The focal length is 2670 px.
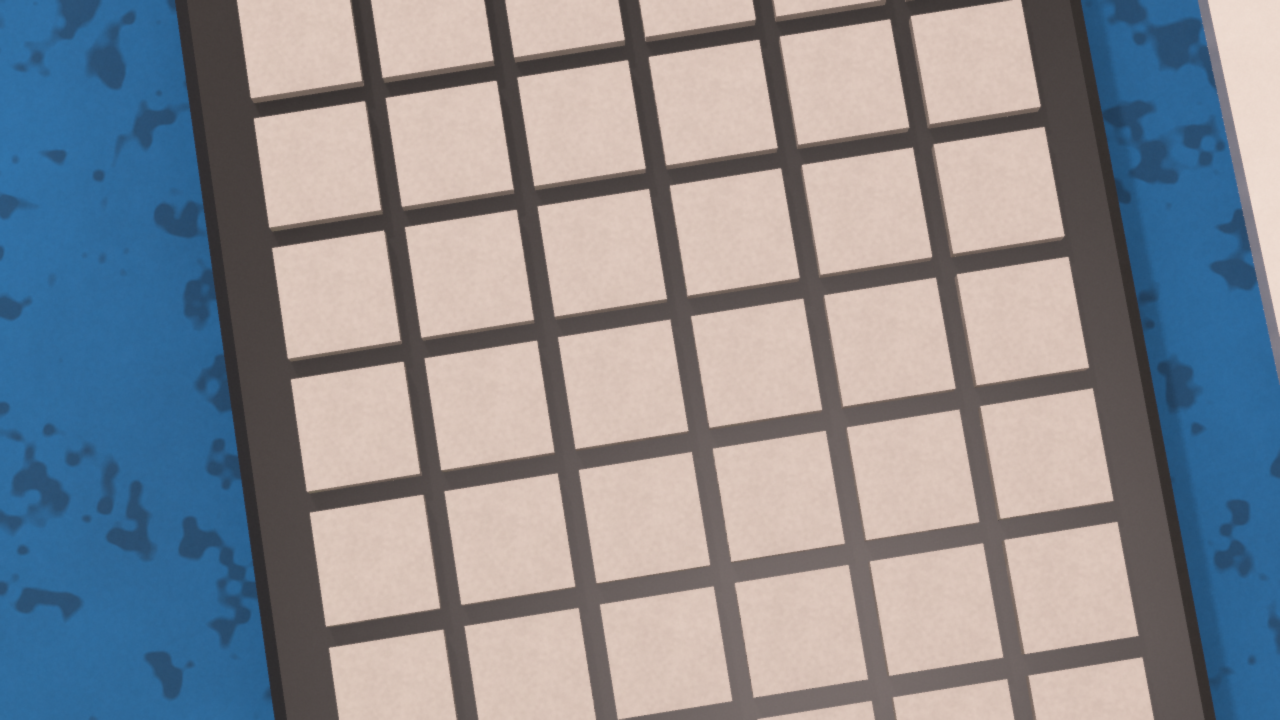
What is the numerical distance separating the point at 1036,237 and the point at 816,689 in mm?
71

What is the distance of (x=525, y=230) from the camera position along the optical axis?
38.1cm

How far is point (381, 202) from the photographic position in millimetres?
382

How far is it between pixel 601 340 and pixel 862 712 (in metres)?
0.063

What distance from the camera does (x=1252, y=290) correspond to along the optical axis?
1.293 feet

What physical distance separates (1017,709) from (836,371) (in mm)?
53

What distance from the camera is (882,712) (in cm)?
37.2

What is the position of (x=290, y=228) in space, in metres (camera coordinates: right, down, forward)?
(-0.050, -0.019, 0.381)

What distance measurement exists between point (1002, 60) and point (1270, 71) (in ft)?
0.139

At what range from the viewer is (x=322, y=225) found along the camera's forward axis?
38.2 cm

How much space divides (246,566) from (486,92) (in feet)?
0.253

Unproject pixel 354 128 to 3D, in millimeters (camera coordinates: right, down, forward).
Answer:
(-41, -33, 381)

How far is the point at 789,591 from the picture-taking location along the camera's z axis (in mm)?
371

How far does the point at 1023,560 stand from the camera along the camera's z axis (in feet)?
1.219

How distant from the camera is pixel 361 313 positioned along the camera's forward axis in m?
0.377

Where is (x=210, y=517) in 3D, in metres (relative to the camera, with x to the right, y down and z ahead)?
(-0.063, 0.023, 0.390)

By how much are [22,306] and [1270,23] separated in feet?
0.619

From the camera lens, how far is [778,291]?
0.380m
